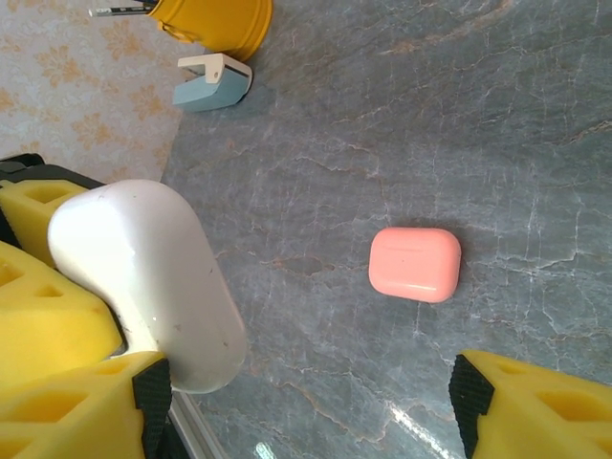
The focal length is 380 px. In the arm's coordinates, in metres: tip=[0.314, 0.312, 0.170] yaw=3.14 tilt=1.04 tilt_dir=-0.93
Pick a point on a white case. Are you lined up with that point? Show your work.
White case: pixel (143, 277)
Spot straight below the gripper: (517, 354)
Error right in the picture ≈ -0.013 m
Error up in the picture ≈ 0.020 m
Picture right, in the arm's axes = (cos(yaw), sin(yaw)) = (cos(3.14), sin(3.14)) = (-1.000, 0.002)
Picture up, in the arm's axes = (-sin(yaw), cos(yaw)) = (-0.002, -1.000)
Move = error right × picture right + error up × picture up = -0.013 × (-1.000, 0.002) + 0.020 × (-0.002, -1.000) = (0.013, -0.020) m
Goal = tip + move = (0.314, 0.312) + (0.013, -0.020) = (0.327, 0.292) m
Distance to move = √(0.013² + (-0.020)²) = 0.024 m
Lined up (within 0.02 m)? 0.024 ≥ 0.02, so no
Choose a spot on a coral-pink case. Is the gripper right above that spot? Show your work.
Coral-pink case: pixel (415, 264)
Spot straight below the gripper: (517, 354)
Error right in the picture ≈ -0.042 m
Error up in the picture ≈ 0.052 m
Picture right, in the arm's axes = (cos(yaw), sin(yaw)) = (cos(3.14), sin(3.14)) = (-1.000, 0.002)
Picture up, in the arm's axes = (-sin(yaw), cos(yaw)) = (-0.002, -1.000)
Move = error right × picture right + error up × picture up = -0.042 × (-1.000, 0.002) + 0.052 × (-0.002, -1.000) = (0.042, -0.052) m
Goal = tip + move = (0.314, 0.312) + (0.042, -0.052) = (0.356, 0.260) m
Distance to move = √(0.042² + (-0.052)²) = 0.067 m
Lined up (within 0.02 m)? 0.067 ≥ 0.02, so no
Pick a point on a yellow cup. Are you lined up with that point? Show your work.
Yellow cup: pixel (215, 21)
Spot straight below the gripper: (517, 354)
Error right in the picture ≈ -0.230 m
Error up in the picture ≈ 0.344 m
Picture right, in the arm's axes = (cos(yaw), sin(yaw)) = (cos(3.14), sin(3.14)) = (-1.000, 0.002)
Picture up, in the arm's axes = (-sin(yaw), cos(yaw)) = (-0.002, -1.000)
Move = error right × picture right + error up × picture up = -0.230 × (-1.000, 0.002) + 0.344 × (-0.002, -1.000) = (0.229, -0.344) m
Goal = tip + move = (0.314, 0.312) + (0.229, -0.344) = (0.543, -0.032) m
Distance to move = √(0.229² + (-0.344)²) = 0.413 m
Lined up (within 0.02 m)? 0.413 ≥ 0.02, so no
